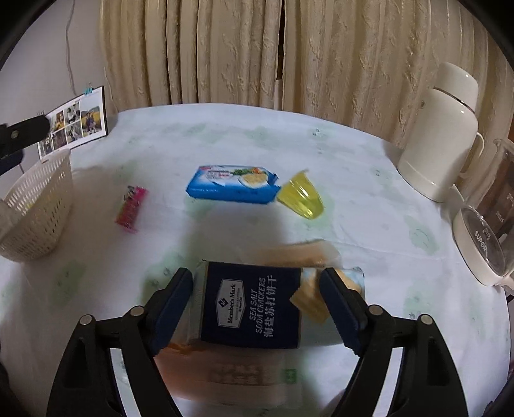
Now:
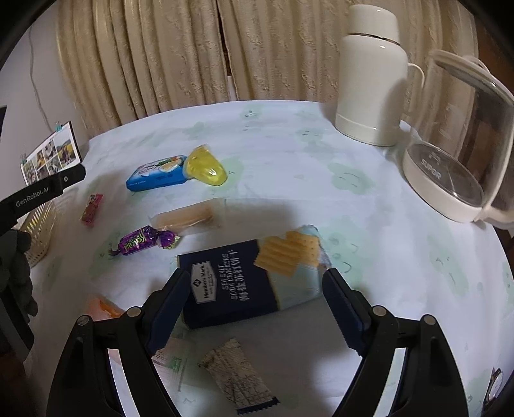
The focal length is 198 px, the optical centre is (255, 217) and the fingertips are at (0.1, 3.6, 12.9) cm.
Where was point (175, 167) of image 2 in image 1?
[265, 184]
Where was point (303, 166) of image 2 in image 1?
[385, 214]
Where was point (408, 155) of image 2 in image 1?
[462, 220]
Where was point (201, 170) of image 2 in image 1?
[297, 198]
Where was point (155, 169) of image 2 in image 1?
[233, 179]
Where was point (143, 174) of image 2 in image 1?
[215, 181]
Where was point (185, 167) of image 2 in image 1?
[280, 190]
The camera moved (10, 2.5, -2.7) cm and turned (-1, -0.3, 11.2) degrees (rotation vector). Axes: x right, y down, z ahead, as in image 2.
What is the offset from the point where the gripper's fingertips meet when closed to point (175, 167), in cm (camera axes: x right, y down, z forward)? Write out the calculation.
Same point in image 1: (265, 184)
Lens distortion: too large to triangulate
Depth by eye ≈ 22.2 cm
Right of the camera ≈ -9.8 cm
Down from the camera ≈ -6.1 cm
From the fingertips = (right, down, depth) − fingertips = (-9.8, -6.1, 22.2) − (0.1, 3.6, 12.9) = (-9.9, -9.7, 9.3) cm
Between the fingers? no
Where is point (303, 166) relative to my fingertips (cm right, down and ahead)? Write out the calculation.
Same point in image 1: (385, 214)
Lens distortion: too large to triangulate
Depth by eye ≈ 23.3 cm
Right of the camera ≈ 5.9 cm
Down from the camera ≈ -6.3 cm
From the fingertips = (right, down, depth) − fingertips = (5.9, -6.3, 23.3) − (0.1, 3.6, 12.9) = (5.8, -9.9, 10.4) cm
Between the fingers? no
